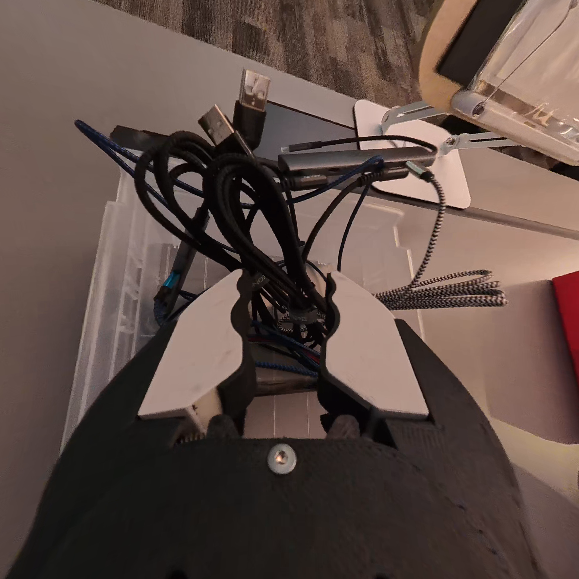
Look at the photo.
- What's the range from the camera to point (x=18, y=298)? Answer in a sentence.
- The estimated depth of point (x=18, y=298) from the camera is 18.6 centimetres.
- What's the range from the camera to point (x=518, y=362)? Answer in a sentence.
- The estimated depth of point (x=518, y=362) from the camera is 37.1 centimetres.
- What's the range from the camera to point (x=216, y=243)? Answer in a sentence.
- The estimated depth of point (x=216, y=243) from the camera is 13.6 centimetres.
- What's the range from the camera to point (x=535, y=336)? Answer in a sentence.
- The estimated depth of point (x=535, y=336) from the camera is 40.1 centimetres.
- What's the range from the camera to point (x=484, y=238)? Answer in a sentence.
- The estimated depth of point (x=484, y=238) from the camera is 42.0 centimetres.
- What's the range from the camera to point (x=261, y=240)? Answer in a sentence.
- The estimated depth of point (x=261, y=240) from the camera is 27.1 centimetres.
